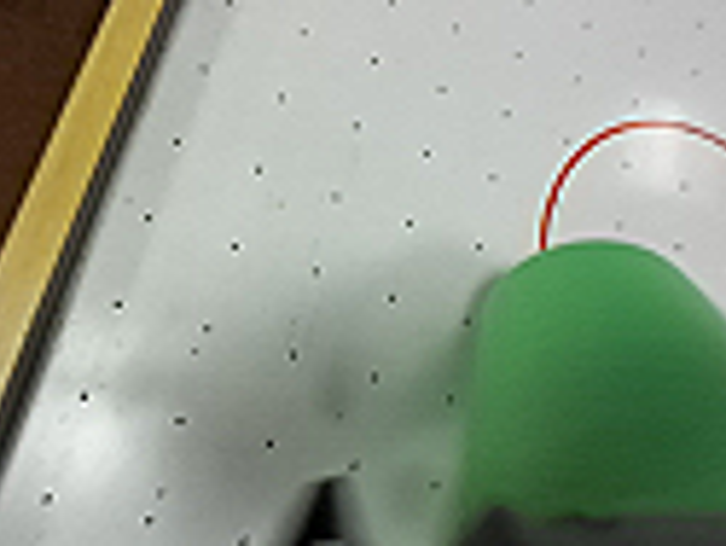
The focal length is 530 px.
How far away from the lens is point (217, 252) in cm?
16.3

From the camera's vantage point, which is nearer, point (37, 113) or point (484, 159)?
point (484, 159)

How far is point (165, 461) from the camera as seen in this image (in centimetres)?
14.7

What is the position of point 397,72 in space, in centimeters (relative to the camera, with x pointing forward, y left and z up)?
(19.6, -1.2, 7.4)

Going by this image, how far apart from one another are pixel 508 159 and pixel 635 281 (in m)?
0.08

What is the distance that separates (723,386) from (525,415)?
0.04 meters

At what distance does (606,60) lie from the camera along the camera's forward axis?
22.6 cm

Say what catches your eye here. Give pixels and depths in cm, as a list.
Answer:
- red circle (665, 188): 22.1 cm

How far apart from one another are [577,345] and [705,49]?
0.643ft

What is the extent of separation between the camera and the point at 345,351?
16.9 cm

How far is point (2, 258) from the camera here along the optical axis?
4.95 inches

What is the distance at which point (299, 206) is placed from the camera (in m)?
0.17

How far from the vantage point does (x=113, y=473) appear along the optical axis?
0.465 ft

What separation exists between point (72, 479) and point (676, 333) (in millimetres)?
154

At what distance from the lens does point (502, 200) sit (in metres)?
0.20

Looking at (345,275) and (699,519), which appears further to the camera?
(345,275)

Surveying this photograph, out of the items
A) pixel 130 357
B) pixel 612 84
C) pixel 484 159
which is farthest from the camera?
pixel 612 84

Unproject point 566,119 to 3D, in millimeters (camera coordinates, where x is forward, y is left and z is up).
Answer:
(214, -80, 61)
